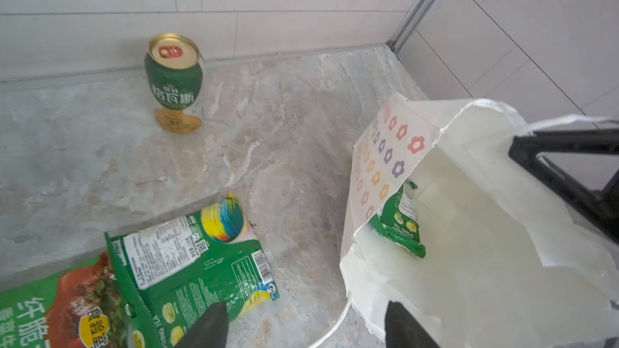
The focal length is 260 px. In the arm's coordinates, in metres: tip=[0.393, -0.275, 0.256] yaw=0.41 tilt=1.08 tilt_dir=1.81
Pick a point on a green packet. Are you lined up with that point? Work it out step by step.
Green packet: at (191, 262)
Going straight down, the gripper lands at: (232, 341)
Offset right in the picture ≈ -0.056 m
Offset up in the picture ≈ 0.066 m
Picture right, in the arm's axes = (cos(yaw), sin(yaw)) = (cos(0.41), sin(0.41)) = (0.917, 0.399)
Picture up, in the arm's axes = (-sin(yaw), cos(yaw)) = (-0.399, 0.917)
Move = offset right * picture right + offset up * picture up = -0.056 * (0.917, 0.399) + 0.066 * (-0.399, 0.917) = (-0.078, 0.038) m
Goal = tip + move = (0.393, -0.275) + (-0.078, 0.038) = (0.315, -0.237) m
Distance to move = sqrt((-0.078)^2 + 0.038^2) = 0.087 m
Lined up (within 0.02 m)? 0.087 >= 0.02, so no
